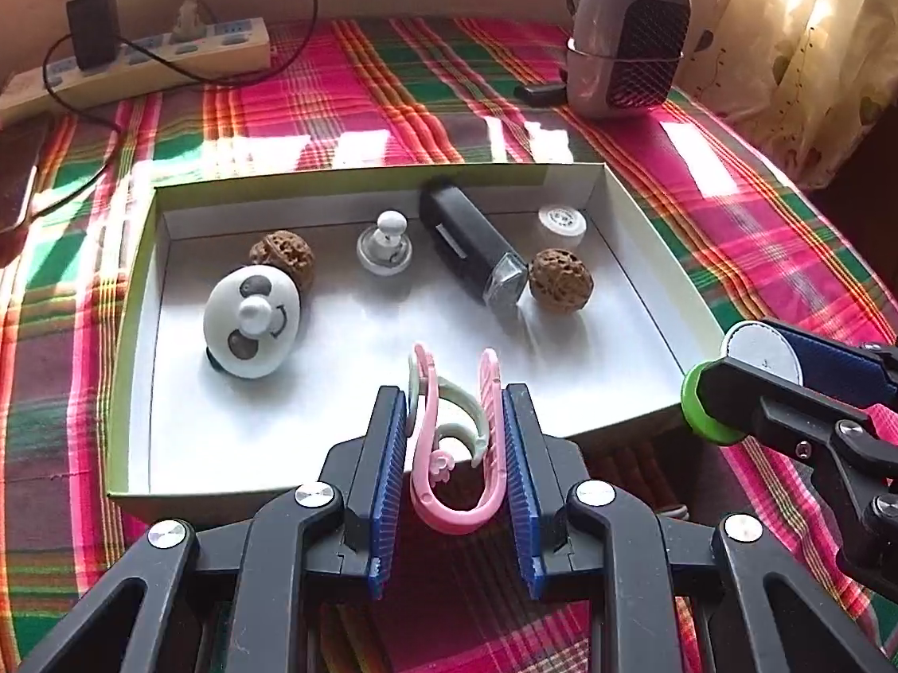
Input: Suppose the power strip gets flicked horizontally so it leaves the picture as soon as possible. Does it go right or left?
Output: Left.
Input: Suppose you skip the pink clip except when it is farther from the camera than the power strip. Do you skip the pink clip?
Output: Yes.
Input: If we cropped this photo down to only its left half, would the power strip still be in it?
Output: Yes.
Input: If detections are sorted by top-left-origin y in descending order, which comes first, the walnut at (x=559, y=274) or the pink clip?
Output: The pink clip.
Input: A robot must accept the correct claim about distance to the camera. Which does it accept: the power strip is nearer or the pink clip is nearer?
Output: The pink clip is nearer.
